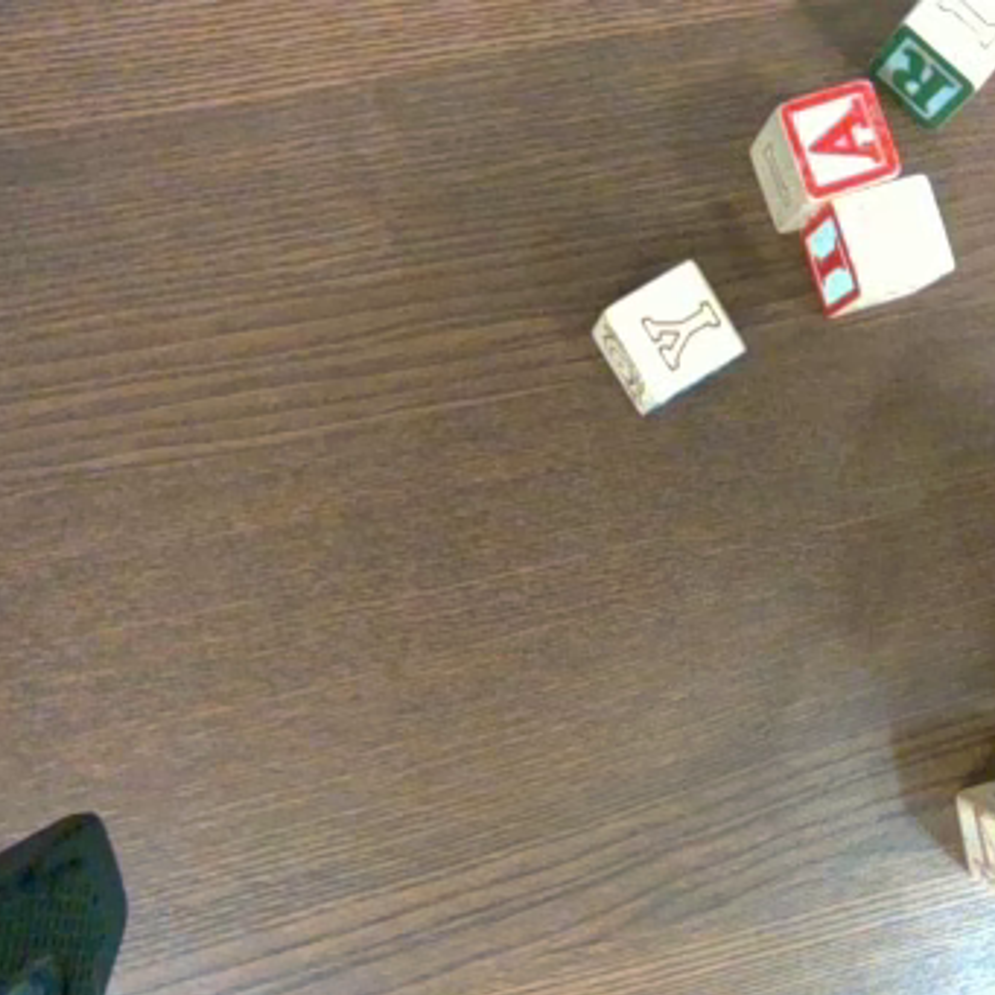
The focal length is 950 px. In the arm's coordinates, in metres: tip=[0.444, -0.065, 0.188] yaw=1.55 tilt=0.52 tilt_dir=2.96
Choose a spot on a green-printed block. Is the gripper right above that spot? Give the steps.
Green-printed block: pixel (917, 74)
Where the gripper would land: (528, 671)
Error right in the picture ≈ 0.115 m
Error up in the picture ≈ 0.183 m
Picture right, in the arm's axes = (cos(yaw), sin(yaw)) = (cos(1.55), sin(1.55)) = (0.021, 1.000)
Picture up, in the arm's axes = (-sin(yaw), cos(yaw)) = (-1.000, 0.021)
Move = error right × picture right + error up × picture up = 0.115 × (0.021, 1.000) + 0.183 × (-1.000, 0.021) = (-0.181, 0.119) m
Target = tip + move = (0.444, -0.065) + (-0.181, 0.119) = (0.263, 0.054) m
Length of the move = √((-0.181)² + 0.119²) = 0.217 m
Lined up (within 0.02 m)? 0.217 ≥ 0.02, so no
